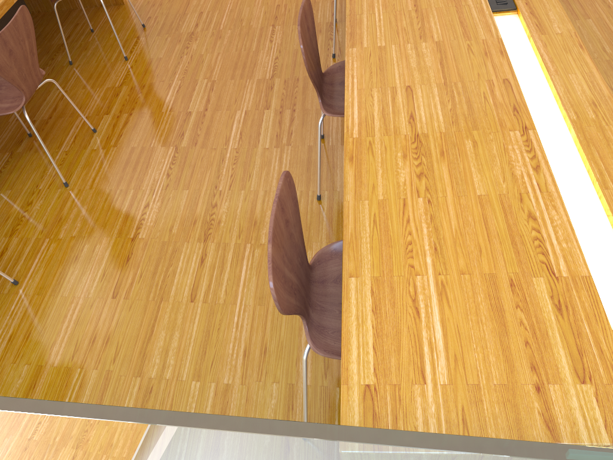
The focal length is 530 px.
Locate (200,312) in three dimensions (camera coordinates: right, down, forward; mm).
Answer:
(-379, 298, 1906)

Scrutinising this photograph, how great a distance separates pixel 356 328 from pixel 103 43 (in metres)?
3.07

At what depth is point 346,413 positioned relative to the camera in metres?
0.97

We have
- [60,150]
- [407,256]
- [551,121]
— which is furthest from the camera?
[60,150]

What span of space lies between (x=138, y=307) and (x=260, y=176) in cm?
78

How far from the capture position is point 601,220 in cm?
123

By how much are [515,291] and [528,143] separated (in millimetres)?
492

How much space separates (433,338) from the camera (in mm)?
1055

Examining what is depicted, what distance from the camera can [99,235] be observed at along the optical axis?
223 centimetres

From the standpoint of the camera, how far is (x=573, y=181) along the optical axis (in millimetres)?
1323

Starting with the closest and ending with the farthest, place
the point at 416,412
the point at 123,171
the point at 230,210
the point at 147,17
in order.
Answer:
the point at 416,412
the point at 230,210
the point at 123,171
the point at 147,17

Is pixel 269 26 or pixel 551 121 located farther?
pixel 269 26

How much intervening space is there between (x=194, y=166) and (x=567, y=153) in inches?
63.6

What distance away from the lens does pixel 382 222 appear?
1279 millimetres

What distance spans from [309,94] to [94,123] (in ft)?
3.75

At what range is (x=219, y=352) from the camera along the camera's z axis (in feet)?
5.86

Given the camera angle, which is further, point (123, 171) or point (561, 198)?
point (123, 171)

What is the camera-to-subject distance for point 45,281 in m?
2.10

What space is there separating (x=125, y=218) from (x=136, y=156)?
1.39 ft

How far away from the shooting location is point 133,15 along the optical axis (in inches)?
144

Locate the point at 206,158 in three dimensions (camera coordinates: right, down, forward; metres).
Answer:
(-0.47, -0.34, 2.50)

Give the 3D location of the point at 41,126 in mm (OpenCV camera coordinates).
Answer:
(-1422, -554, 2849)

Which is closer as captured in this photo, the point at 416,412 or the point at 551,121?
the point at 416,412
